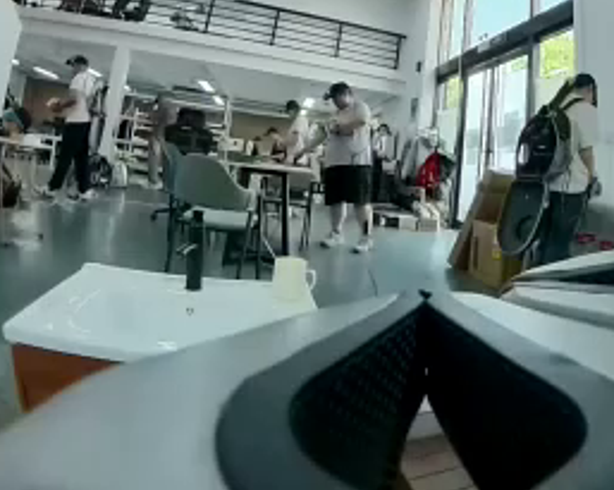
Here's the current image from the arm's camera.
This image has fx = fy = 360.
Judging from the image, how far is the white sink at (127, 323) from the surface at (376, 87)?
[A] 0.66m [B] 3.02m [C] 1.41m [D] 6.44m

D

Which is the more distant of the white sink at (127, 323) and the surface at (529, 84)?
[A] the surface at (529, 84) [B] the white sink at (127, 323)

A

Where along the depth axis is the surface at (295, 199), counting from the camera?
[A] 7.79m [B] 3.81m

B

Where along the depth axis is the surface at (447, 82), counting from the camera?
[A] 5.11m [B] 2.80m

A

For the log: distance between the surface at (447, 82) and the surface at (295, 199)?
[A] 1.92m [B] 3.44m [C] 0.60m [D] 1.07m

B

Which of the surface at (412, 1) and the surface at (553, 56) is at the front, depth-wise?
[A] the surface at (553, 56) [B] the surface at (412, 1)

A

